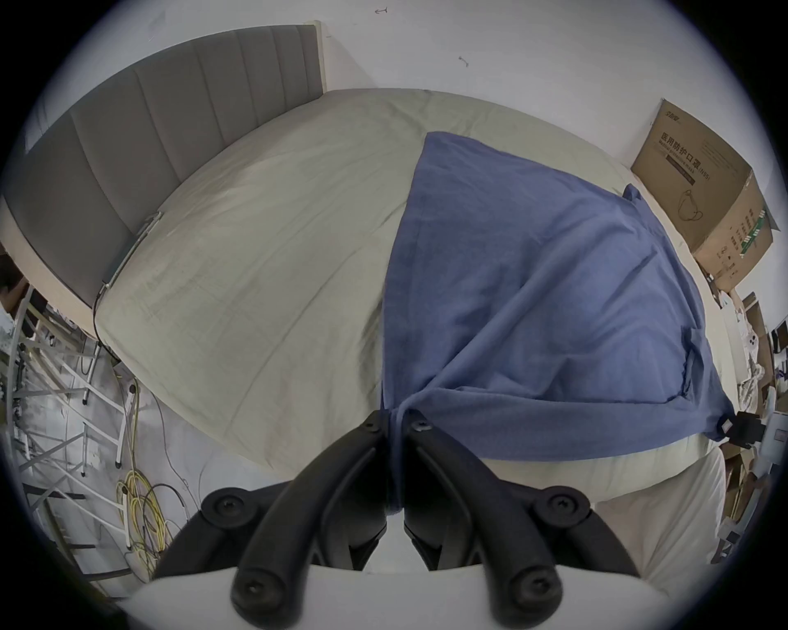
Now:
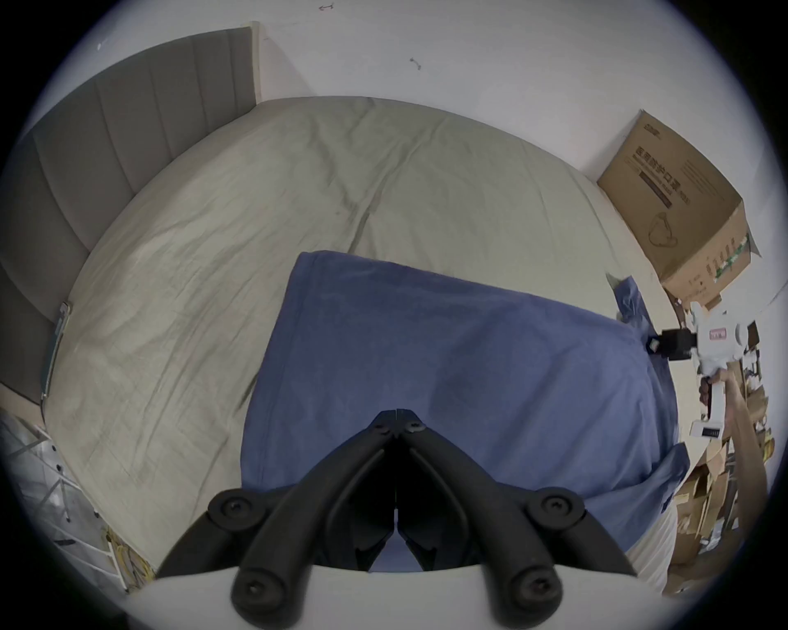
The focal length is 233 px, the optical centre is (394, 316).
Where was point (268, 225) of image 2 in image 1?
[382, 150]
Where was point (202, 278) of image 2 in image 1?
[332, 171]
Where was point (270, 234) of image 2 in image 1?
[385, 154]
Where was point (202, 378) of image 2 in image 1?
[341, 215]
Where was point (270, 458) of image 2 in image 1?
[405, 254]
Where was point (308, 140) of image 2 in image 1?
[390, 112]
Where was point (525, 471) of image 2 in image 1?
[597, 300]
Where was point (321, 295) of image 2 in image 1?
[434, 180]
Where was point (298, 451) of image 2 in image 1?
[430, 250]
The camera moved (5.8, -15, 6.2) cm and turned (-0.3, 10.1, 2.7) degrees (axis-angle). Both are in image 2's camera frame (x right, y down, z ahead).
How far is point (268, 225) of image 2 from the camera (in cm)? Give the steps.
In image 1: (382, 150)
Lens distortion: too large to triangulate
Estimated depth ≈ 22.3 cm
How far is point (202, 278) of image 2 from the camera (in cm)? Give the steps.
In image 1: (332, 171)
Lens distortion: too large to triangulate
Estimated depth ≈ 18.1 cm
